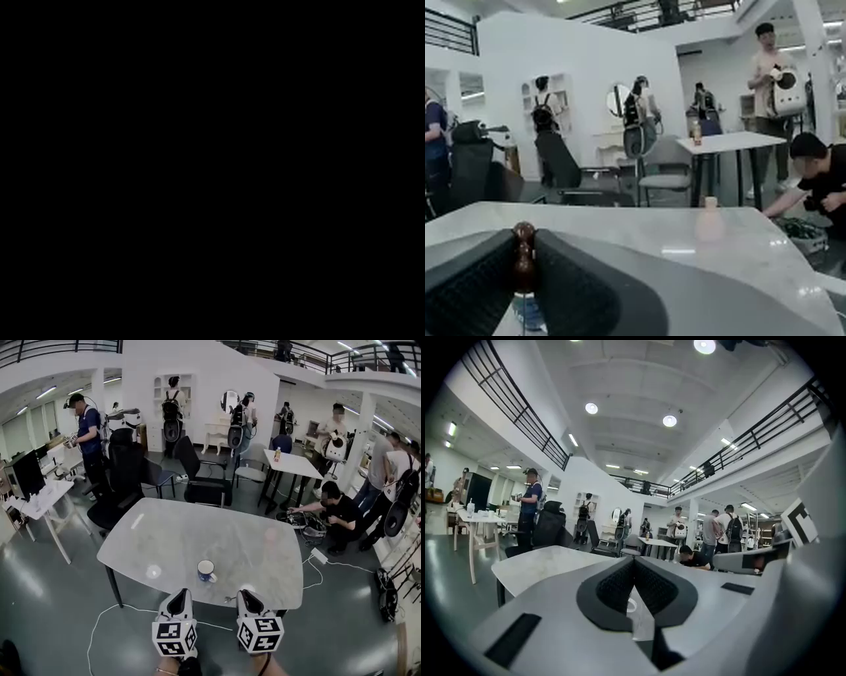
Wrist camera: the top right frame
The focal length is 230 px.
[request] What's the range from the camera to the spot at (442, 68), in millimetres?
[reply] 2915 millimetres from the camera.
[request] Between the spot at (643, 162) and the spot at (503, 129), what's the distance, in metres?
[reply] Approximately 3.054 metres.
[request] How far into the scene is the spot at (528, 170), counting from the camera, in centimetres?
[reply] About 398.0 centimetres from the camera.
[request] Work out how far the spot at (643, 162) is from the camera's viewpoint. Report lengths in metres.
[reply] About 2.340 metres.
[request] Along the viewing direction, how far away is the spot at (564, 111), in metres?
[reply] 3.760 metres, roughly.
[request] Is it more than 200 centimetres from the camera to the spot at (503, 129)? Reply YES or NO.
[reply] YES
